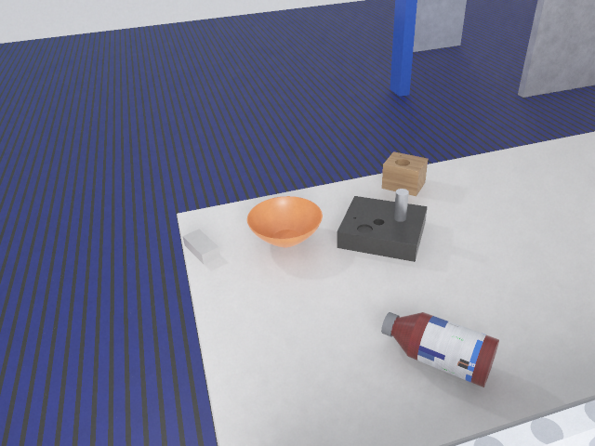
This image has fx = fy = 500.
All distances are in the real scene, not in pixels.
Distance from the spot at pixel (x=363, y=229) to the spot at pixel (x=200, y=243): 27.4 cm
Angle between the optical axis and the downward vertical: 55°
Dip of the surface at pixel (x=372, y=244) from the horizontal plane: 90°
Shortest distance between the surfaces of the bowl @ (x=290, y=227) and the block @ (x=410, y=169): 18.0 cm
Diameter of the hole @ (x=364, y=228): 2.6 cm
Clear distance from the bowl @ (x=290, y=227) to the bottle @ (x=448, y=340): 20.0 cm
